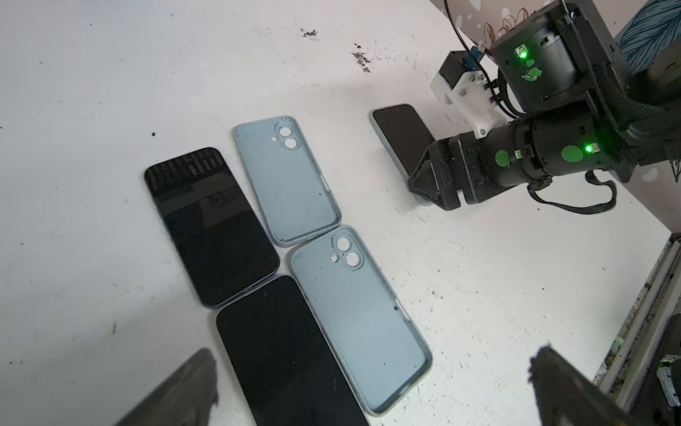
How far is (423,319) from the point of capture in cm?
32.5

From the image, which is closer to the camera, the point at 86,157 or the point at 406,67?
the point at 86,157

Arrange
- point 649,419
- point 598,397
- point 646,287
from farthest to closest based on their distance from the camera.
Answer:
point 646,287 → point 649,419 → point 598,397

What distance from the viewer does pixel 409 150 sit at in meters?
0.426

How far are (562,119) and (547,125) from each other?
0.013 meters

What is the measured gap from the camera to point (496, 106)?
0.301 meters

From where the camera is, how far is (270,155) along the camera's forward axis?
0.379 metres

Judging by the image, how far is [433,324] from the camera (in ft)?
1.064

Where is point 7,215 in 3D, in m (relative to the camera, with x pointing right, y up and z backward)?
(-0.270, 0.001, -0.297)

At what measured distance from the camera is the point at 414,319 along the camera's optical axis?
32.4 centimetres

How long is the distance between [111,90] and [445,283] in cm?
41.6

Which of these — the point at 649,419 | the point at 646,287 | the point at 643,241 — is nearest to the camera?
the point at 649,419

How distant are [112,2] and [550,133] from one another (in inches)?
21.73

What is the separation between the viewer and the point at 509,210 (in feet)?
1.380

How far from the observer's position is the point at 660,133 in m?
0.179

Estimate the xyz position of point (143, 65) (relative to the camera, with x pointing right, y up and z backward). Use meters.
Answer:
(-0.235, 0.168, -0.402)

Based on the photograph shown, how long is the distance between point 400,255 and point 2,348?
12.37 inches

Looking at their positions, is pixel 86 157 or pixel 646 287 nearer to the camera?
pixel 86 157

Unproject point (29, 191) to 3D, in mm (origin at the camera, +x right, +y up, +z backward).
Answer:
(-266, 19, -309)

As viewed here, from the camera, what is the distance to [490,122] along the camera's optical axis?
311mm

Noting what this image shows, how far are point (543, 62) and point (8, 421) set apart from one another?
417 millimetres

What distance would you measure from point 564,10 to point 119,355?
38.7cm

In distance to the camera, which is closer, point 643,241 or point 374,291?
point 374,291
